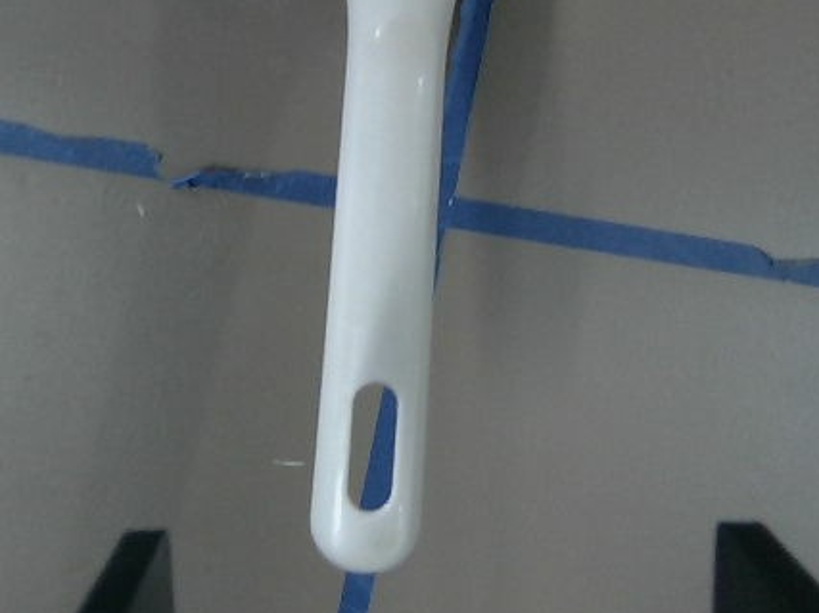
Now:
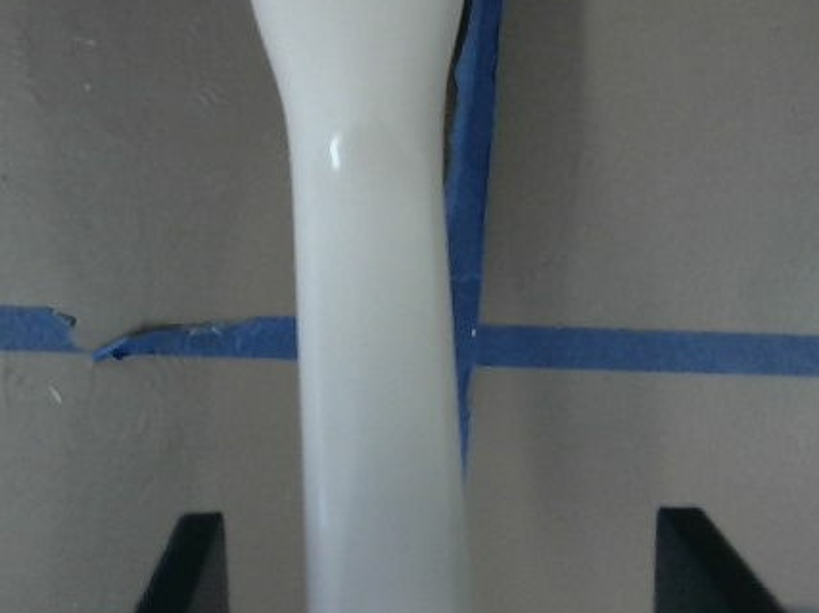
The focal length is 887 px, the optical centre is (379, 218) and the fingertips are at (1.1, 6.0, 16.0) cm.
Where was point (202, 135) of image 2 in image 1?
[272, 29]
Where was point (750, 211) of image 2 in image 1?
[662, 136]
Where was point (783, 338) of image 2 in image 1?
[675, 235]
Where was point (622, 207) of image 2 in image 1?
[569, 122]
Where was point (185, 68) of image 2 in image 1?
out of view
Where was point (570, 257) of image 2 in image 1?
[527, 155]
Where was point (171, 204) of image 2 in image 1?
[243, 78]
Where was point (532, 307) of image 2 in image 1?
[494, 189]
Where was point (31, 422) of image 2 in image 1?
[119, 228]
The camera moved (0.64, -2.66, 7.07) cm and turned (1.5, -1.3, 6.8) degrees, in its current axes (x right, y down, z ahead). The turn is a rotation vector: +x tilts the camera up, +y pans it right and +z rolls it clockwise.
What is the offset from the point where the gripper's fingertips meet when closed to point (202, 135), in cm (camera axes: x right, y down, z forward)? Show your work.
Match in image 1: (272, 29)
Lens distortion: small
With the camera's turn undone = (272, 29) rotated by (-1.5, 1.3, -6.8) degrees = (273, 66)
Shift in x = 273 - 202 = 71 px
Pixels from centre = 273 - 379 = -106 px
Depth = (focal length · move right - pixels from centre · move ahead) / shift = (887 · 0.64 - (-106) · 7.07) / 71 = (567.68 - (-749.42)) / 71 = 1317.1 / 71 = 18.6 cm
Right of the camera = (x - centre x) · depth / focal length = (202 - 379) · 18.6 / 887 = -3.7 cm
Down from the camera = (y - centre y) · depth / focal length = (135 - 218) · 18.6 / 887 = -1.7 cm
From the fingertips = (right, down, depth) - fingertips = (-3.7, -1.7, 18.6) - (1.1, 6.0, 16.0) = (-4.8, -7.7, 2.6) cm
Between the fingers? no
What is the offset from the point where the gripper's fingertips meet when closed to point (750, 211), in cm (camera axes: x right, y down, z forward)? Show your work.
Match in image 1: (662, 136)
Lens distortion: small
With the camera's turn undone = (662, 136) rotated by (-1.5, 1.3, -6.8) degrees = (673, 125)
Shift in y = 125 - 211 = -86 px
Pixels from centre = 125 - 218 = -93 px
Depth = (focal length · move down - pixels from centre · move ahead) / shift = (887 · (-2.66) - (-93) · 7.07) / (-86) = (-2359.42 - (-657.51)) / (-86) = -1701.91 / (-86) = 19.8 cm
Right of the camera = (x - centre x) · depth / focal length = (750 - 379) · 19.8 / 887 = 8.3 cm
Down from the camera = (y - centre y) · depth / focal length = (211 - 218) · 19.8 / 887 = -0.2 cm
From the fingertips = (right, down, depth) - fingertips = (8.3, -0.2, 19.8) - (1.1, 6.0, 16.0) = (7.2, -6.2, 3.8) cm
Between the fingers? no
